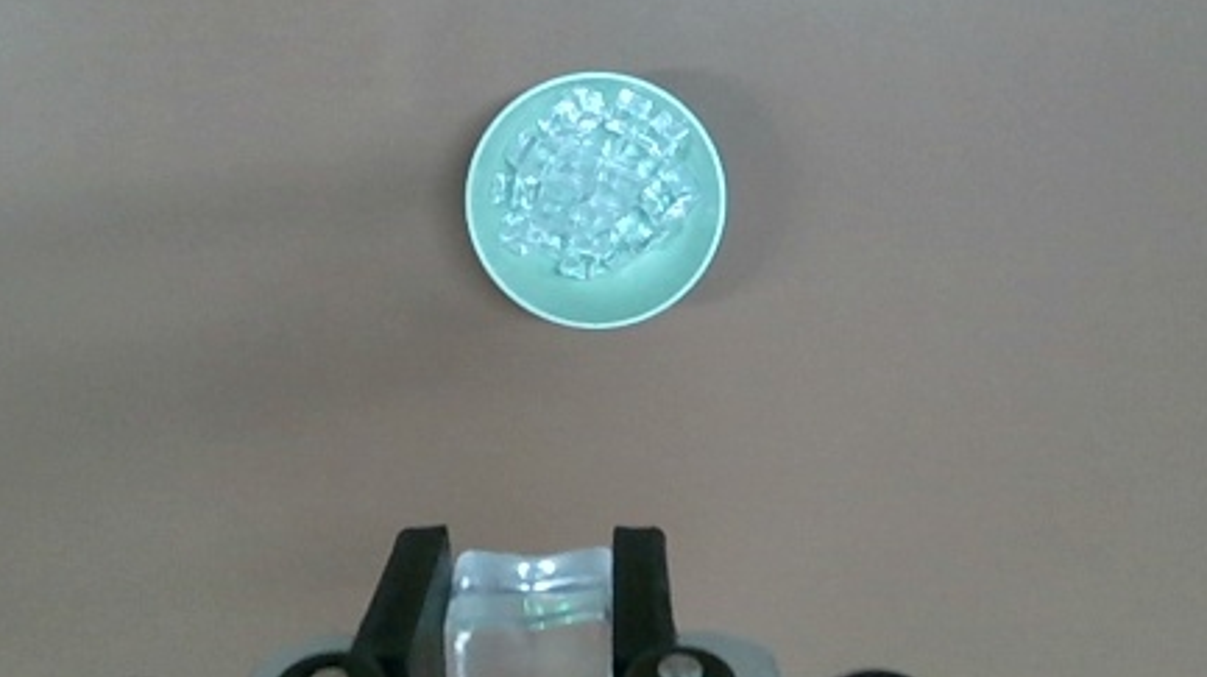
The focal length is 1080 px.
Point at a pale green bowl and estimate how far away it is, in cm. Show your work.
Position in the image: (634, 293)
Edge pixels: (466, 200), (723, 200)
Apparent span = 723 − 466 = 257 px
True span ≈ 13.5 cm
Distance = focal length × true span / apparent span = 1080 × 13.5 / 257 = 56.7 cm
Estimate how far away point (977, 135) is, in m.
0.607
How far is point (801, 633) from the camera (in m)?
0.658
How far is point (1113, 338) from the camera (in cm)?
62.7
